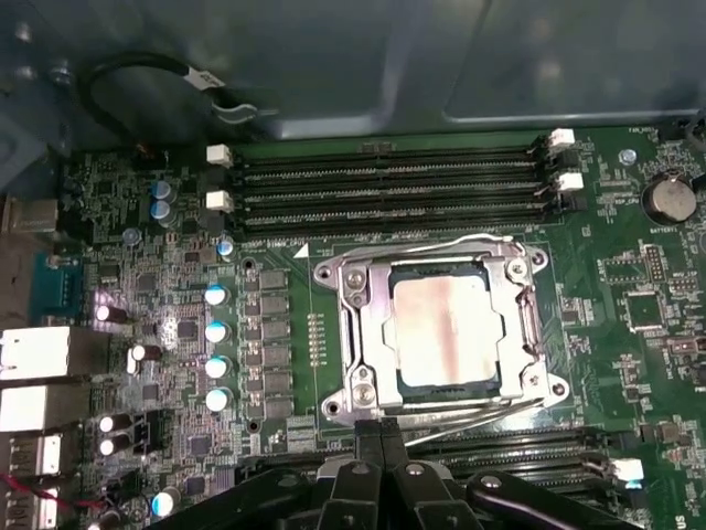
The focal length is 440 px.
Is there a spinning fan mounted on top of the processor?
No, there's no fan on it.
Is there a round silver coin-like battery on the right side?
Yes, there is.
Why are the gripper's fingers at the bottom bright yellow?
They aren't yellow; they're black.
What is the distance between the camera and the green circuit board at column 617, row 309?
~190 millimetres.
